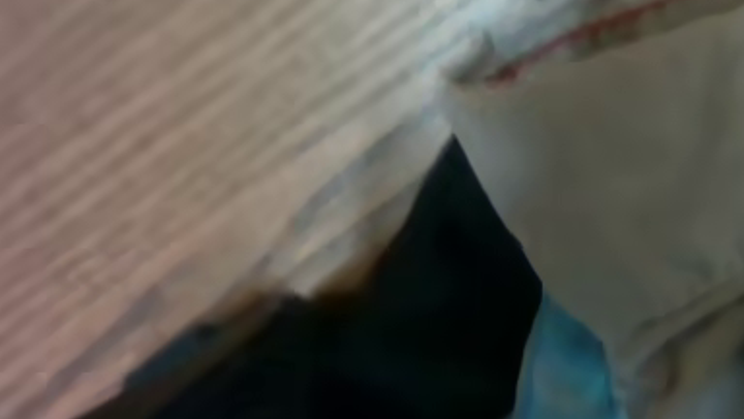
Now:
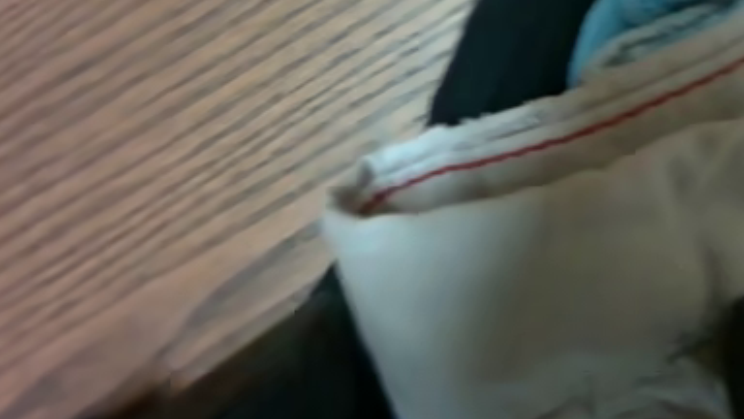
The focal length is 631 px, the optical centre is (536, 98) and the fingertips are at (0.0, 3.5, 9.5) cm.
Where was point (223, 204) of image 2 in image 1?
[316, 103]
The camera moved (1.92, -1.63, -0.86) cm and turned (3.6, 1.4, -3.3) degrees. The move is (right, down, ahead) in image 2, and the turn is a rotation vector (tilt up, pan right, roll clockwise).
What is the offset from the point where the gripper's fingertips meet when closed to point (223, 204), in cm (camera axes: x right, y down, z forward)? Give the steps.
In image 1: (316, 103)
Lens distortion: small
Without the rotation = (316, 103) rotated by (-3.6, -1.4, 3.3) degrees = (297, 130)
Parallax in x = 297 − 223 = 74 px
Pixels from centre = 297 − 536 = -239 px
Depth = (focal length × move right − pixels from centre × move ahead) / parallax = (631 × 1.92 − (-239) × (-0.86)) / 74 = (1211.52 − 205.54) / 74 = 1005.98 / 74 = 13.6 cm
Right of the camera = (x − centre x) × depth / focal length = (223 − 536) × 13.6 / 631 = -6.7 cm
Down from the camera = (y − centre y) × depth / focal length = (204 − 98) × 13.6 / 631 = 2.3 cm
From the fingertips = (right, down, depth) − fingertips = (-6.7, 2.3, 13.6) − (0.0, 3.5, 9.5) = (-6.7, -1.2, 4.1) cm
Is that point where the fingertips would close? no
